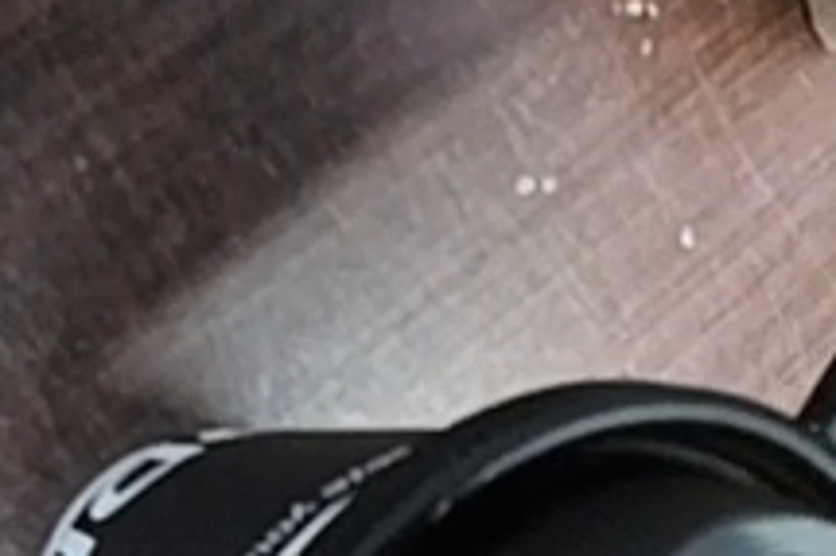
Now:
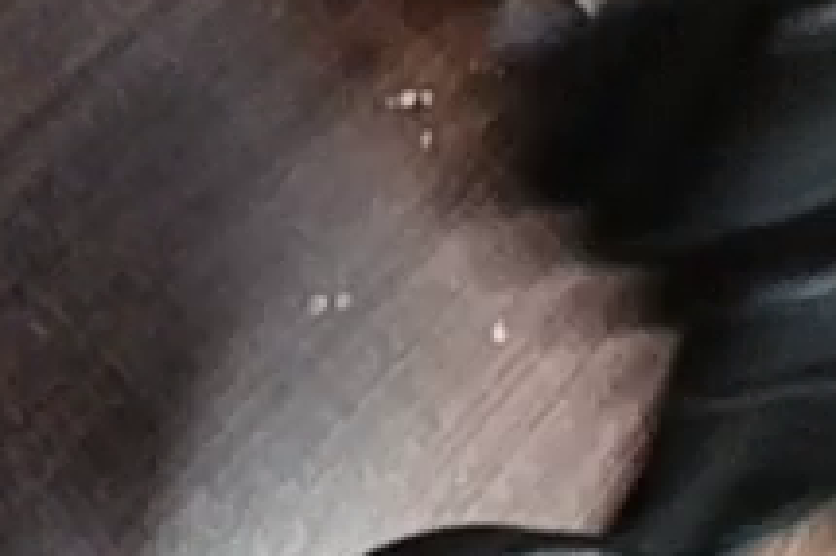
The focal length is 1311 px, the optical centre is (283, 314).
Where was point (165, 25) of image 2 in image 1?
out of view
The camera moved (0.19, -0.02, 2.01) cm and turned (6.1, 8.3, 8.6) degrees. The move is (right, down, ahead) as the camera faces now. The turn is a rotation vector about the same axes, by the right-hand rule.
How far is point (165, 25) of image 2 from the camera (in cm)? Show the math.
Same point in image 1: out of view, so can't triangulate
Depth by eye ~ 22.7 cm
